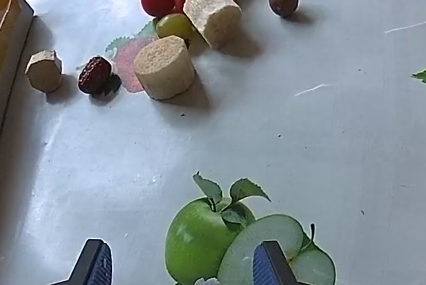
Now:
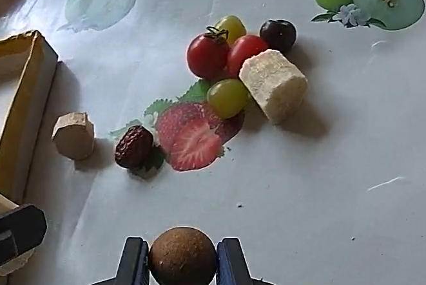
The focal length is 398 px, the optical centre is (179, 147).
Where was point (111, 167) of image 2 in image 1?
[76, 95]
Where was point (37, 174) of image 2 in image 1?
[12, 109]
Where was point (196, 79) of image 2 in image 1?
[150, 18]
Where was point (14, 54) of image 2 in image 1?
out of view
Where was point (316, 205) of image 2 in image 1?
[247, 110]
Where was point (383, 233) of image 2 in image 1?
[307, 130]
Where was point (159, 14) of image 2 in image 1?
out of view
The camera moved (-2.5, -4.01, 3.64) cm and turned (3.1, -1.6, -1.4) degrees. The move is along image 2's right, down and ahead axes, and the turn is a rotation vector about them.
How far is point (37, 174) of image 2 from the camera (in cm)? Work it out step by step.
Same point in image 1: (12, 109)
Lens distortion: too large to triangulate
Depth by eye ≈ 29.4 cm
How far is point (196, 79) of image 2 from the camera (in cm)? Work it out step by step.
Same point in image 1: (150, 18)
Lens distortion: too large to triangulate
Depth by eye ≈ 28.8 cm
